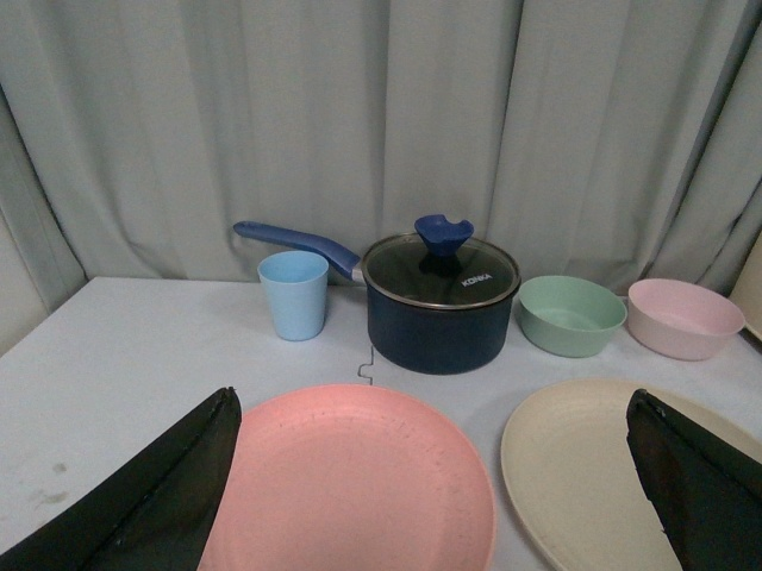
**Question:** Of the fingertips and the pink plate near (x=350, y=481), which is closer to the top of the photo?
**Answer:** the fingertips

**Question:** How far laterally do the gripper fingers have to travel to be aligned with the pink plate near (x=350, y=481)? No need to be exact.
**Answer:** 0.03 m left

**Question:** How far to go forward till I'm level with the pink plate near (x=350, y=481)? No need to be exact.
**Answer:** 0.18 m

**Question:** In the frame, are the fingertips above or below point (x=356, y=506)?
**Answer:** above

